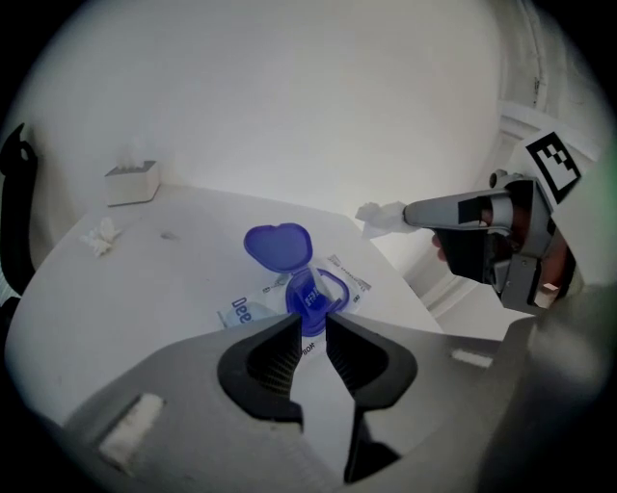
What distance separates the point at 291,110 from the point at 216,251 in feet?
1.252

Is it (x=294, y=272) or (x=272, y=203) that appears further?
(x=272, y=203)

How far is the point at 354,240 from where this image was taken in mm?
411

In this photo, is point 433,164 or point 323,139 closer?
point 323,139

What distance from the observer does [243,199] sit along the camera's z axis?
38.6 centimetres

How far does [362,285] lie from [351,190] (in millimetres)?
386

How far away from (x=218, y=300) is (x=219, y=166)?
0.361m

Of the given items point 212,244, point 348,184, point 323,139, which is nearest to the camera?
point 212,244

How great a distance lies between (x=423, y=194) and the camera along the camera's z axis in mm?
627

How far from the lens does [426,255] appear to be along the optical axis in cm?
108.4

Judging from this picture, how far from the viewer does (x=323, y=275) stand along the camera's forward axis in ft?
0.687

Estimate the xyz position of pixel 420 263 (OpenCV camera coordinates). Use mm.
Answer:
(1025, 188, 1137)

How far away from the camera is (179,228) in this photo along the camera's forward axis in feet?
0.709

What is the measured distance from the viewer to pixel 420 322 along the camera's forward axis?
22.7 cm

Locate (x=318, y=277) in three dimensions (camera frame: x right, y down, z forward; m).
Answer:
(0.013, 0.047, 0.192)

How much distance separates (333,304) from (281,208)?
327 mm

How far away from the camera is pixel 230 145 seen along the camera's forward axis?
0.312 m

